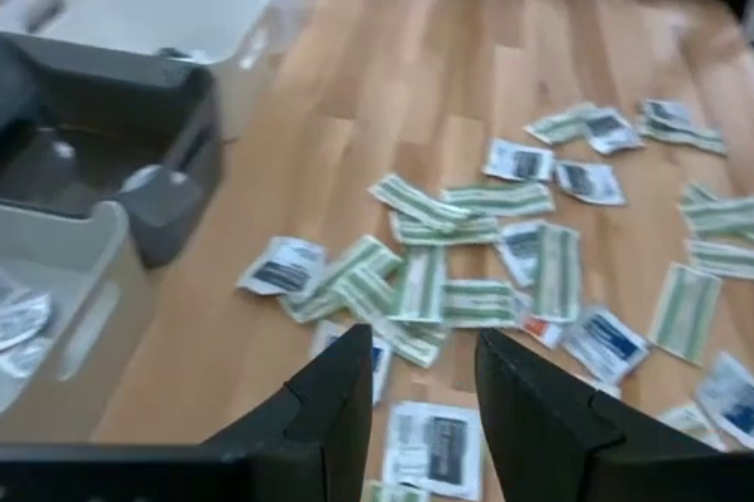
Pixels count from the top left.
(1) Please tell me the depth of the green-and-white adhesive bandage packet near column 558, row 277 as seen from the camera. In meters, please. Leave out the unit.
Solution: 0.357
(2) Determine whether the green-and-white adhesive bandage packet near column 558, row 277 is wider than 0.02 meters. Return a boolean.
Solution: true
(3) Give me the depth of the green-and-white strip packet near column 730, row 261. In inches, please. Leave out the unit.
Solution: 15.0
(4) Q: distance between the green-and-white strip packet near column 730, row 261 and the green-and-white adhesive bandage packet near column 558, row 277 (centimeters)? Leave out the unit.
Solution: 14.9
